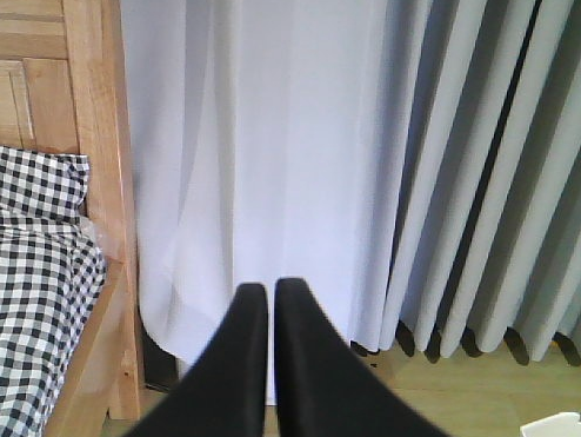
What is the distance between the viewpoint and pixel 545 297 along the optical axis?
1.344 metres

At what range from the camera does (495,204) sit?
1.164 m

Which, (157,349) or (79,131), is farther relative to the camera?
(157,349)

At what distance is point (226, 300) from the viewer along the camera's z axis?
3.500 ft

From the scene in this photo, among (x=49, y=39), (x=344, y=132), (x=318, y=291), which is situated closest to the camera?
(x=49, y=39)

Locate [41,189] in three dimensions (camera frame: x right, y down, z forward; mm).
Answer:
(-366, -43, 848)

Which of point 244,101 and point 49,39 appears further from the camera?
point 244,101

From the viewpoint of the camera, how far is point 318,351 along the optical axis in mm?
90

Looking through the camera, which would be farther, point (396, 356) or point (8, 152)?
point (396, 356)

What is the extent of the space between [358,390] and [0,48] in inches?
33.70

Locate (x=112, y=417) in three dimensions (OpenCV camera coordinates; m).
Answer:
(-0.359, 0.399, 1.201)

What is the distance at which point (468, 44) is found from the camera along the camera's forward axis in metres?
0.997

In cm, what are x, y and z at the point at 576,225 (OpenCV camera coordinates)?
(58.3, 1.2, 122.5)

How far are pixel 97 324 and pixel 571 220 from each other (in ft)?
3.128

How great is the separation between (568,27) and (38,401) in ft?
3.370

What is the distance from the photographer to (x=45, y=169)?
2.801ft

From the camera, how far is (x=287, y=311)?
0.104m

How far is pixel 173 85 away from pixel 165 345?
1.532ft

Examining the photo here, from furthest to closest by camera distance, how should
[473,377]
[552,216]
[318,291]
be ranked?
[473,377] > [552,216] > [318,291]

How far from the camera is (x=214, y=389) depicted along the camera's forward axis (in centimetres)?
8.0

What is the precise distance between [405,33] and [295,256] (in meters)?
0.433

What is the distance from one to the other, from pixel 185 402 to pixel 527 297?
56.80 inches

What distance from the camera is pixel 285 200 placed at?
1.018 metres
